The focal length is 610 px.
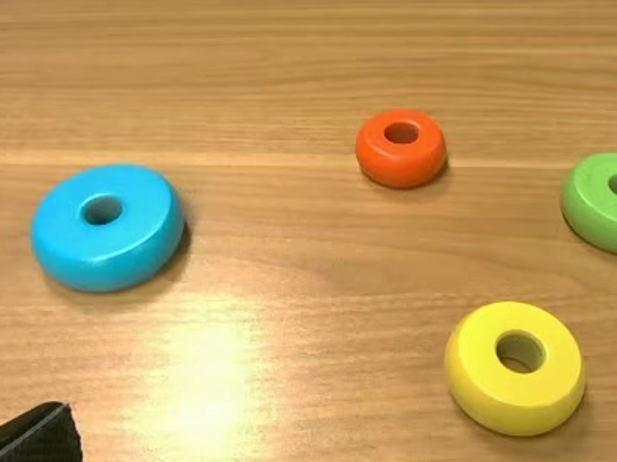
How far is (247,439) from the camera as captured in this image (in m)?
0.21

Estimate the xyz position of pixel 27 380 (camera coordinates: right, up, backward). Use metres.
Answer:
(-0.102, -0.054, -0.230)

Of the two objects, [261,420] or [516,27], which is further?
[516,27]

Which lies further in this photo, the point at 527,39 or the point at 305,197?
the point at 527,39

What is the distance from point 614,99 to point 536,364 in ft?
0.66

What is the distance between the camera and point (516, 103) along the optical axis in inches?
13.15

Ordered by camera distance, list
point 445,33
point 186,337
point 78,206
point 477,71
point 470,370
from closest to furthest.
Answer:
point 470,370 < point 186,337 < point 78,206 < point 477,71 < point 445,33

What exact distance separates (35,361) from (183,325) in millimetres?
55

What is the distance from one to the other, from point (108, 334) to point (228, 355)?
48 millimetres

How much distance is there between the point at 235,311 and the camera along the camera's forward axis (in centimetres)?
24.7

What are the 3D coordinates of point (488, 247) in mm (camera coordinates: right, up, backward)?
(79, -7, -264)

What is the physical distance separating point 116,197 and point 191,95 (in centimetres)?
10.5

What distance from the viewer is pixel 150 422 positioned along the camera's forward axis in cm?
21.6

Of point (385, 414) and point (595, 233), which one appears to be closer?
point (385, 414)

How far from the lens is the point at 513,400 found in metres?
0.19

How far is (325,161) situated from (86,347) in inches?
5.47

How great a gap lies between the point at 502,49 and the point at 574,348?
0.758 ft

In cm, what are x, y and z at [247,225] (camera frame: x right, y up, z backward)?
(-2.7, 0.2, -27.9)

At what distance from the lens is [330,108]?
0.34 meters

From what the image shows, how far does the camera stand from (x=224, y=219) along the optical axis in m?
0.28

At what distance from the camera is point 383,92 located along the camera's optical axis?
13.59 inches

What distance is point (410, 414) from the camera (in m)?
0.21

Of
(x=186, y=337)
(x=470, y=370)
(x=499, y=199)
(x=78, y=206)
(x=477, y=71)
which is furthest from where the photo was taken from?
(x=477, y=71)
